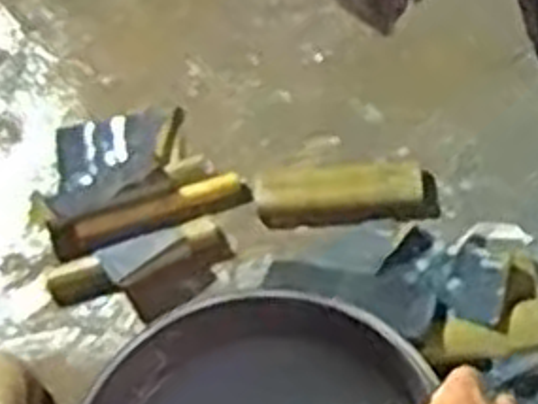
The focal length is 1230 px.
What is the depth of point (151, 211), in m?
1.028
